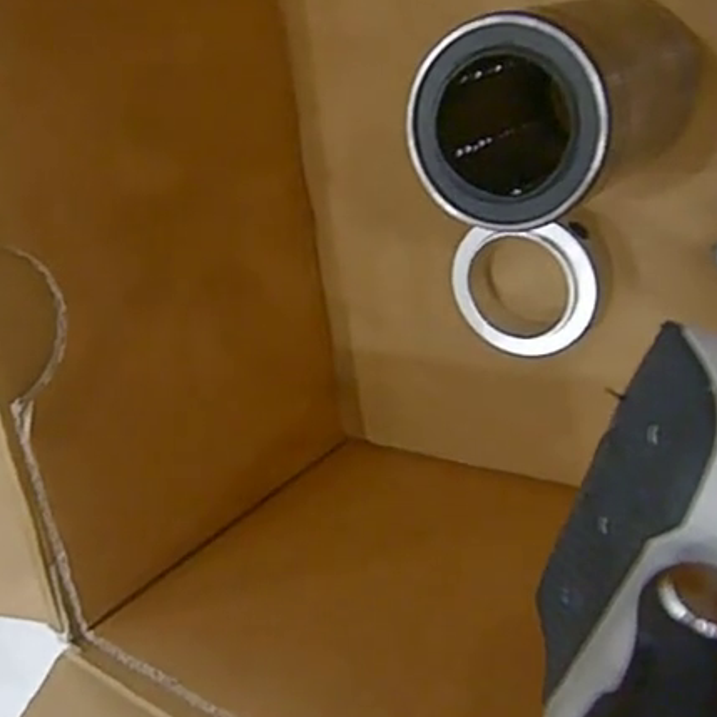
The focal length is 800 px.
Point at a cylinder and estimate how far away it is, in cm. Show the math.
Location: (522, 111)
Edge pixels: (495, 13), (603, 179)
Size in pixels = √((603 - 495)² + (179 - 13)²) = 198 px
Actual size ≈ 4.4 cm
Distance from the camera = focal length × actual size / size in pixels = 800 × 4.4 / 198 = 17.8 cm
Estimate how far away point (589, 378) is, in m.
0.270
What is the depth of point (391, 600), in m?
0.257
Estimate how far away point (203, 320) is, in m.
0.291
